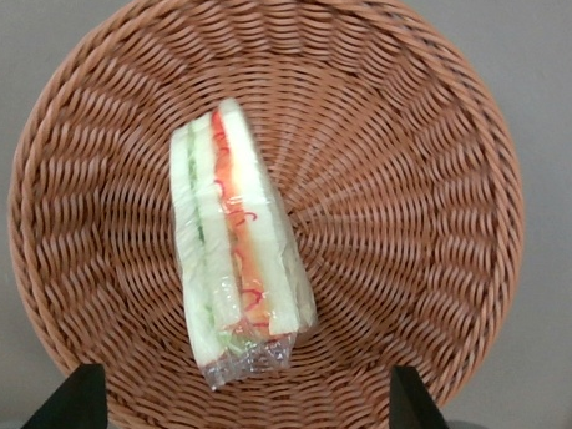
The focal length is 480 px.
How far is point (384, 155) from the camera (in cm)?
30.3
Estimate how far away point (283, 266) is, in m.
0.220
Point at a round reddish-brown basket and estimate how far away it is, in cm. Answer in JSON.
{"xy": [388, 149], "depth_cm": 30.3}
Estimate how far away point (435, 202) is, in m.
0.308
